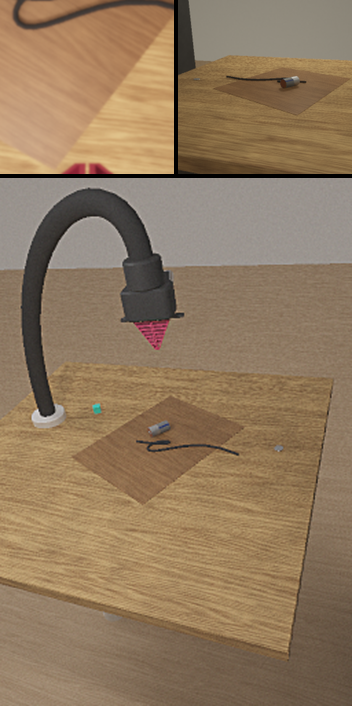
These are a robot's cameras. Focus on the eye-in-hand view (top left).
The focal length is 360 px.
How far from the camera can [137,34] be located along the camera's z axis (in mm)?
366

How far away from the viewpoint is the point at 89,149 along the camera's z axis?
16.30 inches

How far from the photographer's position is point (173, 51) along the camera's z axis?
374mm

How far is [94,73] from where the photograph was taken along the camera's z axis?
1.244 ft
